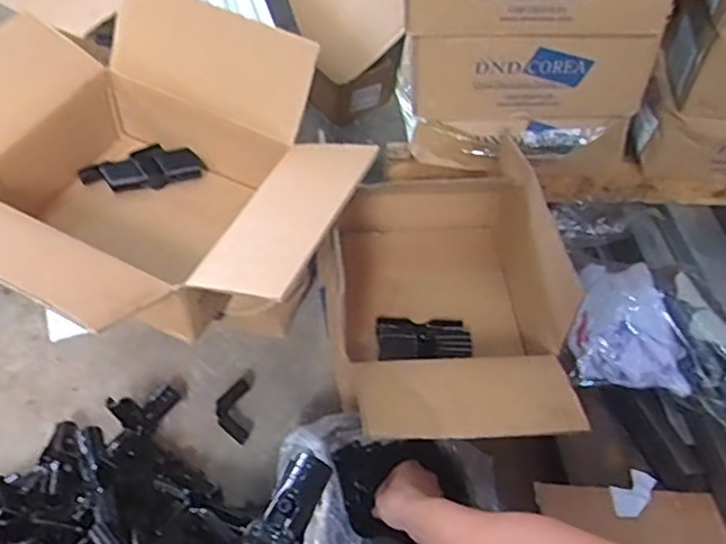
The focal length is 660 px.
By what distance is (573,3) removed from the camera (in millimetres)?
779

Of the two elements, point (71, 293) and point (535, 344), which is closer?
point (71, 293)

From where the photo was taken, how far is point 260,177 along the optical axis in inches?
38.92

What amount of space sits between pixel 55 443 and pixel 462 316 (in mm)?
591

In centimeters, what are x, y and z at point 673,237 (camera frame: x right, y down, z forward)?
(48.2, -5.3, 103.0)

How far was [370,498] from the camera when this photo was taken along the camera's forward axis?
85.2 cm

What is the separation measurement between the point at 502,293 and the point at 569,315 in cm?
18.6

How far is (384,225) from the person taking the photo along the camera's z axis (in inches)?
43.89

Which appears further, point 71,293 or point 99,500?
point 99,500

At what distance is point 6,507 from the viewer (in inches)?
31.38

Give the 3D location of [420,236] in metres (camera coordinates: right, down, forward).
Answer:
(0.095, -0.058, 1.093)

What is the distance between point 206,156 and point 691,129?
721mm

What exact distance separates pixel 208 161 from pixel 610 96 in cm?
58.9

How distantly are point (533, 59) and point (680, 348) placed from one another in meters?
0.441

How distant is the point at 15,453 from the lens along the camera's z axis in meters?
0.884

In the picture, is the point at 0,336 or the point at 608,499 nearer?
the point at 608,499

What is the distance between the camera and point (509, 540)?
561 millimetres

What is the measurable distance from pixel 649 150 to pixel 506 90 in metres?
0.284

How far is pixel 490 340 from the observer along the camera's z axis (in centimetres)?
96.9

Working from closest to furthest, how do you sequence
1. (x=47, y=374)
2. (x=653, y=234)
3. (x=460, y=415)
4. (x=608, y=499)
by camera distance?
(x=460, y=415), (x=608, y=499), (x=47, y=374), (x=653, y=234)

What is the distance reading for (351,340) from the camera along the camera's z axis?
972mm

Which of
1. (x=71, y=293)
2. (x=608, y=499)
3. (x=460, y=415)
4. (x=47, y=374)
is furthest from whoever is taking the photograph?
(x=47, y=374)

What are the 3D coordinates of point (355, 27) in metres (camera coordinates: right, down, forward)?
(-0.015, -0.486, 1.321)
